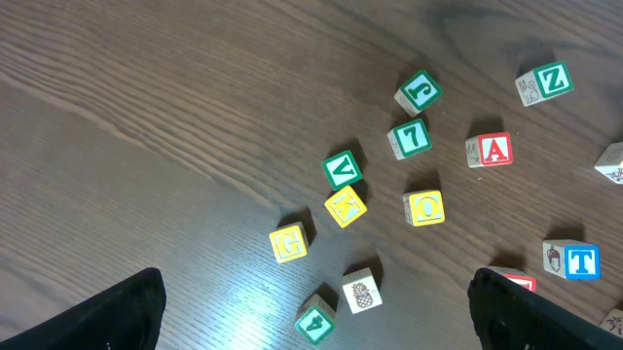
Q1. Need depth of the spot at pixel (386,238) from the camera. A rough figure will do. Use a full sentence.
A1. The spot at pixel (386,238) is at a depth of 33 cm.

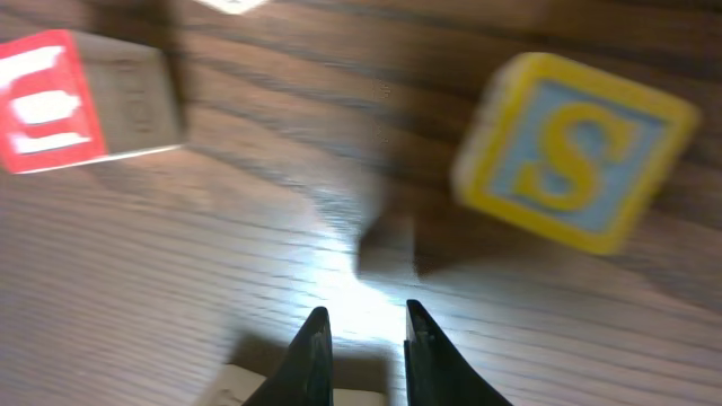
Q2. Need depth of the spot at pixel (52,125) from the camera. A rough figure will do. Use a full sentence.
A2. The spot at pixel (52,125) is at a depth of 9 cm.

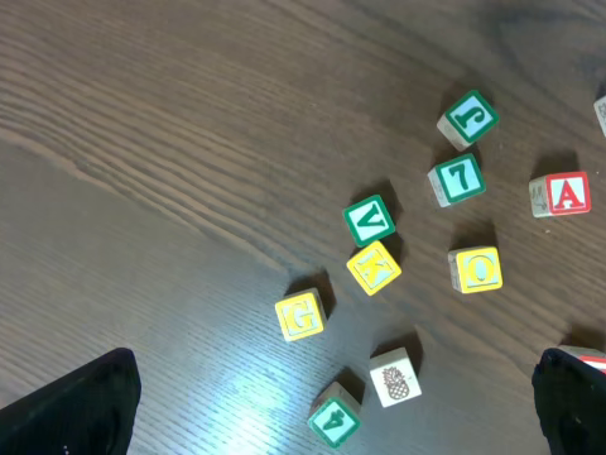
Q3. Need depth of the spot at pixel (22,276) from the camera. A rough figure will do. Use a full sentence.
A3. The spot at pixel (22,276) is at a depth of 37 cm.

